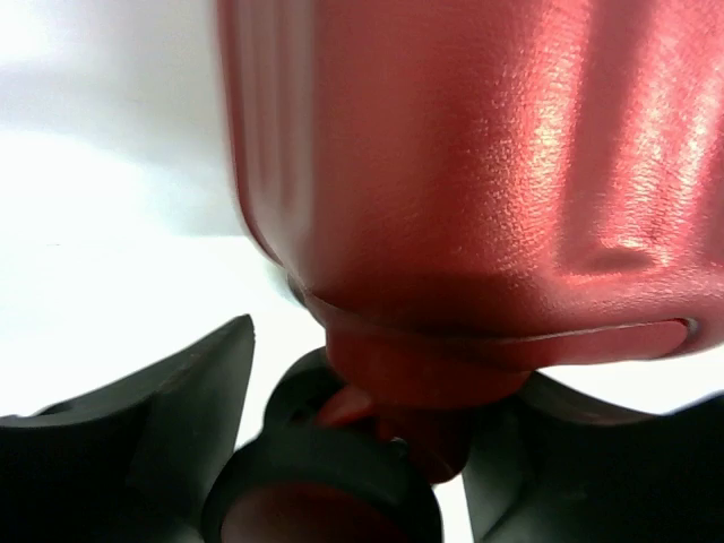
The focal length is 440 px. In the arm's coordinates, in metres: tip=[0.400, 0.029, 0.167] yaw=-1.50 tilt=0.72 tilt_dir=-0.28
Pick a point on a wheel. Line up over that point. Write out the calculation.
Wheel: at (317, 475)
Spot straight below the gripper: (345, 329)
Error right in the picture ≈ -0.023 m
Error up in the picture ≈ -0.006 m
Picture right, in the arm's axes = (cos(yaw), sin(yaw)) = (cos(-1.50), sin(-1.50)) = (0.071, -0.997)
Picture up, in the arm's axes = (-sin(yaw), cos(yaw)) = (0.997, 0.071)
Move = error right * picture right + error up * picture up = -0.023 * (0.071, -0.997) + (-0.006) * (0.997, 0.071) = (-0.008, 0.023) m
New position = tip + move = (0.400, 0.029) + (-0.008, 0.023) = (0.392, 0.052) m
Distance to move = sqrt((-0.008)^2 + 0.023^2) = 0.024 m
Lined up before moving (within 0.02 m)? 0.024 >= 0.02, so no
